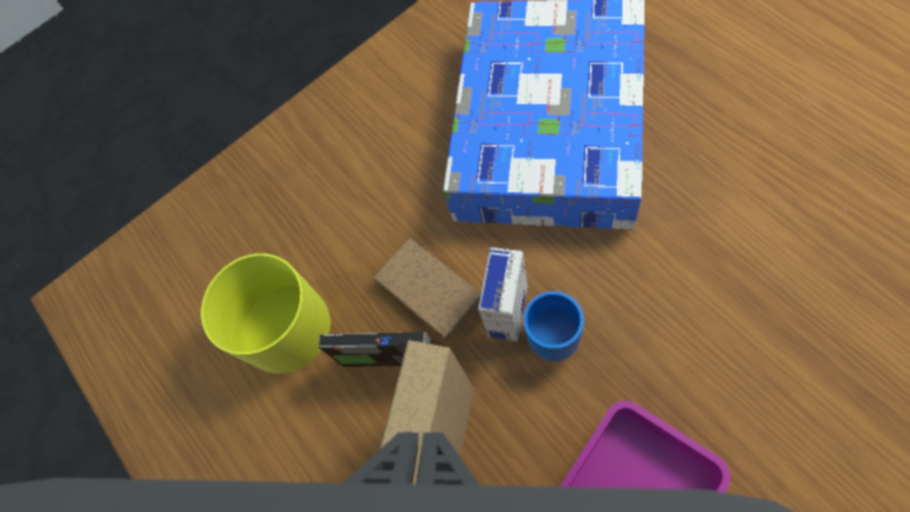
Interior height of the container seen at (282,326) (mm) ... 47
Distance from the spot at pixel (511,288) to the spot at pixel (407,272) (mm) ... 82
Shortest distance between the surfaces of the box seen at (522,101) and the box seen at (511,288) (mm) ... 39
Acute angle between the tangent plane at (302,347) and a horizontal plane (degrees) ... 89
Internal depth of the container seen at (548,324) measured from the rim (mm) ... 24
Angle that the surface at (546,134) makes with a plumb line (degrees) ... 90
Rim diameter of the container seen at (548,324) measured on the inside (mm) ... 28
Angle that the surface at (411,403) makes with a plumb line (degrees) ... 90
